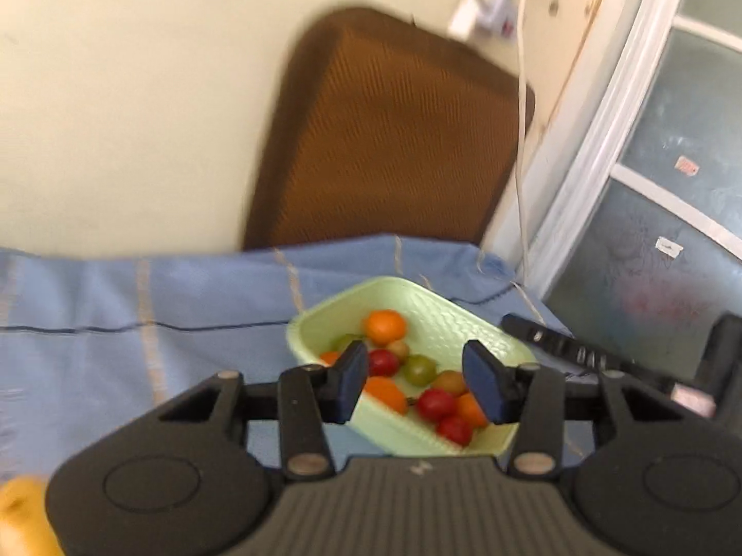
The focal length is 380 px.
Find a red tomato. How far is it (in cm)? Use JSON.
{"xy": [435, 404], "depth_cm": 27.9}
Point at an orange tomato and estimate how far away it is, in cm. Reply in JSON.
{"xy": [381, 388], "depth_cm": 26.3}
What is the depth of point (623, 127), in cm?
50.7
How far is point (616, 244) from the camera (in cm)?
53.7
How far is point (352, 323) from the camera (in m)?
0.339
